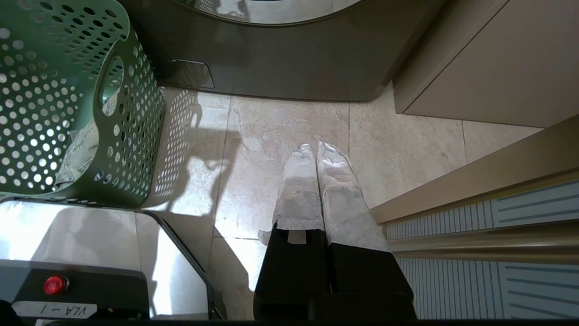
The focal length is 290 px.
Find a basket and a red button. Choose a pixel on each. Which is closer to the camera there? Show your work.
Basket: at (54, 113), depth ≈ 67.7 cm
Red button: at (54, 285), depth ≈ 44.8 cm
Depths: 44.8 < 67.7
Closer: red button
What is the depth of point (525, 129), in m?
0.840
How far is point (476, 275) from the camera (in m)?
0.335
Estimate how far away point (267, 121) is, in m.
0.798
